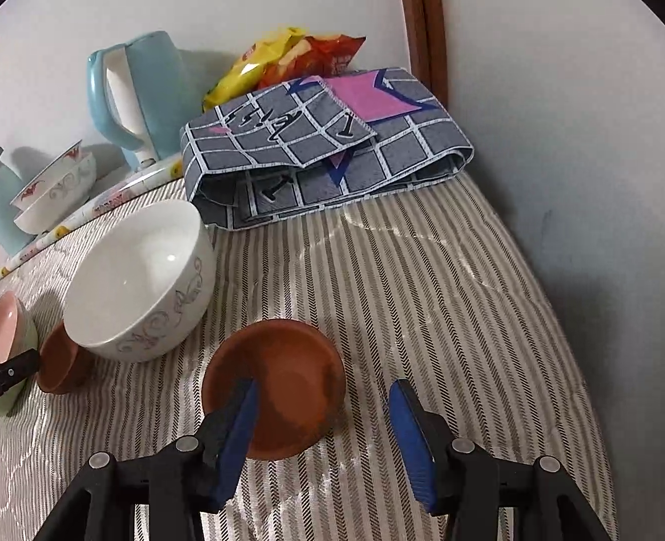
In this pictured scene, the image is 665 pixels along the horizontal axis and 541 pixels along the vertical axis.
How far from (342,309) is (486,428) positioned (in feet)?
0.363

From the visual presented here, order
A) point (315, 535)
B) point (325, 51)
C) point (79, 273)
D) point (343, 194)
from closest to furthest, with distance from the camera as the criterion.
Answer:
point (315, 535) → point (79, 273) → point (343, 194) → point (325, 51)

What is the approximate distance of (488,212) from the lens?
0.750 ft

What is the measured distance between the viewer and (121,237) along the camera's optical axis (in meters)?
0.203

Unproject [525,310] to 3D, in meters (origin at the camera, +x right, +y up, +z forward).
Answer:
(0.124, -0.022, 0.169)

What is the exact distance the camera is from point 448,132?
230 mm

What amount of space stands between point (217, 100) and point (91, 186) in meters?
0.278

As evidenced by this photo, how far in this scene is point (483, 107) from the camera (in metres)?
0.362

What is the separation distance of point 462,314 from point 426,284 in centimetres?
3.1

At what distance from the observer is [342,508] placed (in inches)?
4.53

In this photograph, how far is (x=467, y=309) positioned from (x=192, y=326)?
0.169 m

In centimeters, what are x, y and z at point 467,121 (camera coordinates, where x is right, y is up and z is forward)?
(21.7, 24.7, 42.2)

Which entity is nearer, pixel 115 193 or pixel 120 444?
pixel 120 444

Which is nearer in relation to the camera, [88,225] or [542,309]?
[542,309]

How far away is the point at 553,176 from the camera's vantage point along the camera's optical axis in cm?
26.6

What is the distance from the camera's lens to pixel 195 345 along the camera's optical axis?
7.39 inches

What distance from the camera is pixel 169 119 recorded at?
333mm

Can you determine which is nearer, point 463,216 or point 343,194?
point 463,216

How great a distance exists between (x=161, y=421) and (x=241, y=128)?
0.275m

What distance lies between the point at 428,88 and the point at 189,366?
55.3 centimetres

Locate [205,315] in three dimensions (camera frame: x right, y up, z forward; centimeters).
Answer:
(-9.0, -3.0, 20.3)

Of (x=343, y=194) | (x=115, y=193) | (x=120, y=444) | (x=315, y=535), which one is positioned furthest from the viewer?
(x=115, y=193)

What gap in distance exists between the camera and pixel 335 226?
23.9 centimetres
